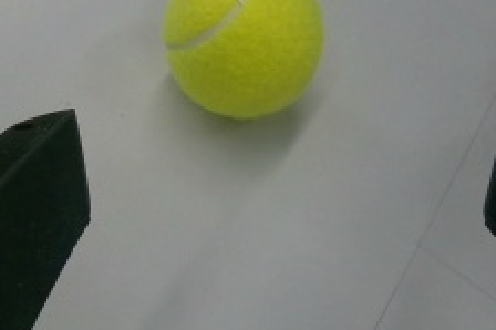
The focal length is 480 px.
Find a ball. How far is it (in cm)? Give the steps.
Pixel: (244, 18)
Edge pixels: (164, 35), (322, 35)
Apparent size = 322 − 164 = 158 px
Physical size ≈ 6.1 cm
Distance = focal length × physical size / apparent size = 480 × 6.1 / 158 = 18.5 cm
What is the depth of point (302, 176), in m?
0.21
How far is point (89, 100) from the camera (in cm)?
20.9
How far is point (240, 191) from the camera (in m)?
0.20
